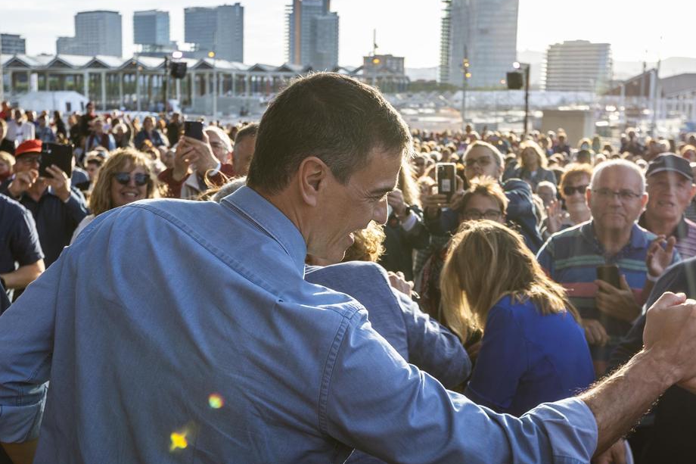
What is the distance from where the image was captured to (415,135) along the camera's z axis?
24.2 metres

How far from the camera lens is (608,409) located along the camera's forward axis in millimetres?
1604

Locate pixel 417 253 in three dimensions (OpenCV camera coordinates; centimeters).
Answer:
(54, 17, 614)

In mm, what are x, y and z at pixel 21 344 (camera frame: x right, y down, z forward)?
(-717, 246, 1706)

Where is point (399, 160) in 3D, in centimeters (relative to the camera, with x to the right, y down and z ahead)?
(11, -15, 170)

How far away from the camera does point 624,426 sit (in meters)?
1.61

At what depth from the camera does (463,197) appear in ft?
18.6

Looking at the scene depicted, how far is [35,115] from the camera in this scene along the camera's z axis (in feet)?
90.9

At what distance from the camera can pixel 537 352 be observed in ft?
10.2

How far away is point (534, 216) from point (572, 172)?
664mm

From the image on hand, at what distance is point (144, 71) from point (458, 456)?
75815 mm

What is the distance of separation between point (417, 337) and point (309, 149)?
1.05 metres

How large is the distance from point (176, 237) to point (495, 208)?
421 centimetres

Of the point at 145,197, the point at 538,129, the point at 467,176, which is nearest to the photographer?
the point at 145,197

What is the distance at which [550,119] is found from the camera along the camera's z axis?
35.9 m

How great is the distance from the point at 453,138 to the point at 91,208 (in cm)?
2205

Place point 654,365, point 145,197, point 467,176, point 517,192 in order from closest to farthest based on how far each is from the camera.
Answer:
point 654,365, point 145,197, point 517,192, point 467,176

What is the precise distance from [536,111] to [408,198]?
51620 mm

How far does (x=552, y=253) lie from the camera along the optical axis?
4.85 metres

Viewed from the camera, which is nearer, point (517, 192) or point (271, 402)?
point (271, 402)

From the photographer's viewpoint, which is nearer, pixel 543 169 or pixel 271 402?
pixel 271 402

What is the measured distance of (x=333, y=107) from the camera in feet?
5.29

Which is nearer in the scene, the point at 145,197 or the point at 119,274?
the point at 119,274
